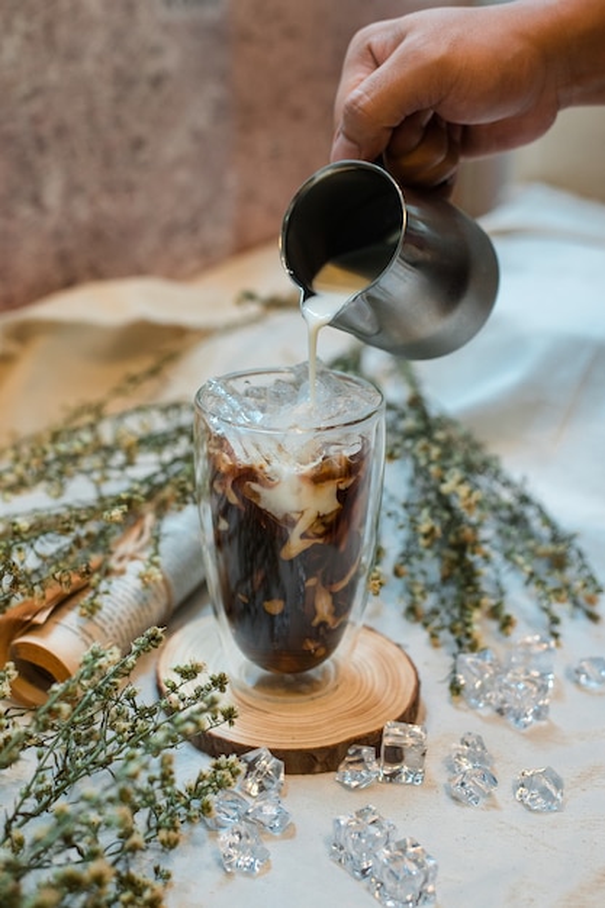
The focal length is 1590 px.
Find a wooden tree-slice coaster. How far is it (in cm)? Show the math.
Pixel: (306, 715)
Edge pixels: (161, 689), (417, 707)
Size in pixels = √((417 - 161)² + (707 - 689)²) = 257 px
Real size ≈ 11.3 cm
Distance from the camera = focal length · real size / size in pixels = 1590 · 11.3 / 257 = 69.9 cm
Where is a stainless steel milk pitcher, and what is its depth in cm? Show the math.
Pixel: (389, 260)
Edge pixels: (296, 196), (485, 321)
Size in pixels = √((485 - 296)² + (321 - 196)²) = 227 px
Real size ≈ 10.5 cm
Distance from the camera = focal length · real size / size in pixels = 1590 · 10.5 / 227 = 73.5 cm
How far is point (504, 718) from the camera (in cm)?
72.4
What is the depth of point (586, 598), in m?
0.814
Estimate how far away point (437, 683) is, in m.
0.748
